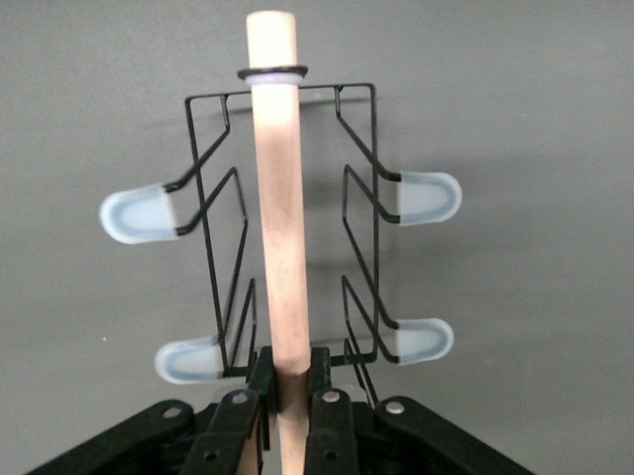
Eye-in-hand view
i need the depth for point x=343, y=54 31.1 cm.
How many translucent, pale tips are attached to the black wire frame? There are four translucent, pale tips.
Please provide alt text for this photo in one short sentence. A black gripper holds a light wooden dowel in front of a black wire frame with translucent tips against a grey surface.
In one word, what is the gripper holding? Dowel
